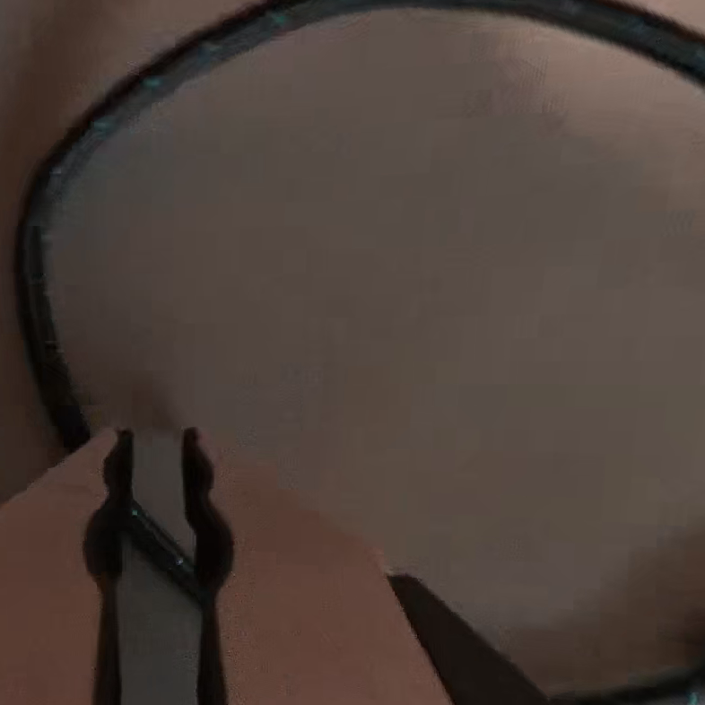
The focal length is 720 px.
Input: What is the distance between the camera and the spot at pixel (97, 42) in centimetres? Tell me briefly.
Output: Looks like 17.9 centimetres.
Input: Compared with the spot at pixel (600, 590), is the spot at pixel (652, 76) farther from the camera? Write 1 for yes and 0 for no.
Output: 1
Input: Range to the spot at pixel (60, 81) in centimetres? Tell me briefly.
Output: 17.3 centimetres from the camera.
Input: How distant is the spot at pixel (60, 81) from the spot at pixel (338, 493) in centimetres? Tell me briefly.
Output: roughly 11.5 centimetres
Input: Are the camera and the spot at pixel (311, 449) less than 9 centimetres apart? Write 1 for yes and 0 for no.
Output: 0
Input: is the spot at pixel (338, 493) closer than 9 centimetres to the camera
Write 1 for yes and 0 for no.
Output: 0
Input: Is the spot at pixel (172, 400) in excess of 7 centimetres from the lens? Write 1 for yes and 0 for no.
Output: 1
